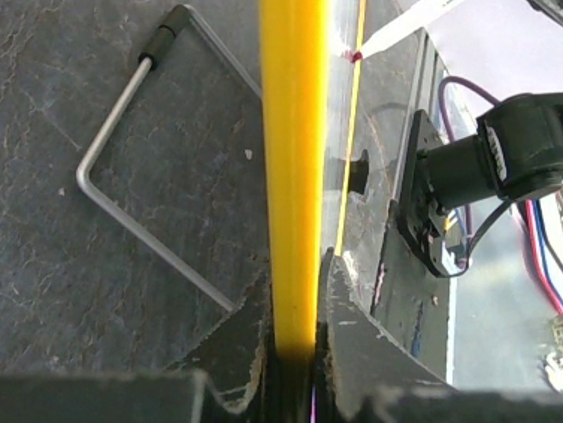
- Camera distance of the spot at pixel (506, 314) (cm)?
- around 70.1 centimetres
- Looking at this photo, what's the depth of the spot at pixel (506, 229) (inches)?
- around 32.8 inches
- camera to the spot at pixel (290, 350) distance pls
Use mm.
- around 94 millimetres
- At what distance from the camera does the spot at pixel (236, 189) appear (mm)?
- around 327 millimetres
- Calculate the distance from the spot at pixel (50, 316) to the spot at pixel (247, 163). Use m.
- around 0.159 metres
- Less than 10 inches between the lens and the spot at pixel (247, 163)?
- no
